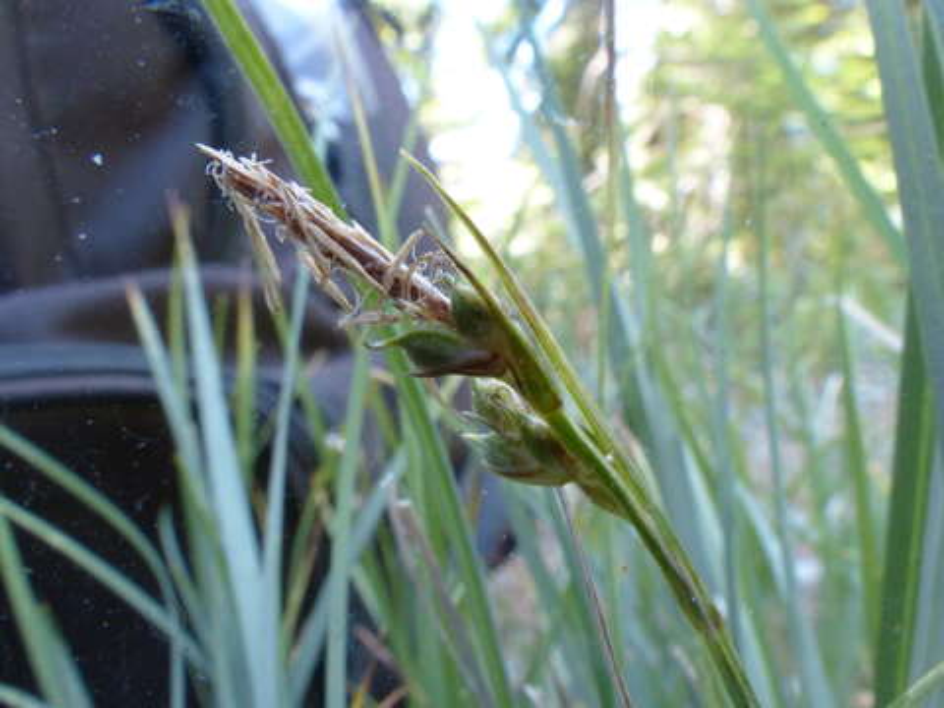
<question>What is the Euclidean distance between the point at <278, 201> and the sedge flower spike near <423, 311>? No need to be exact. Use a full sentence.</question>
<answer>The distance from the point at <278, 201> to the sedge flower spike near <423, 311> is 8 mm.</answer>
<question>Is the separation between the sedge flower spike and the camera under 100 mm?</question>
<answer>yes</answer>
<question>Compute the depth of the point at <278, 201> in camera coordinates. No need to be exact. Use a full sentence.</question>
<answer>From the lens, the point at <278, 201> is about 72 mm away.</answer>
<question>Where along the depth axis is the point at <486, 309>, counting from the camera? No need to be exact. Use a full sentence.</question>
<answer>The point at <486, 309> is at a depth of 68 mm.</answer>
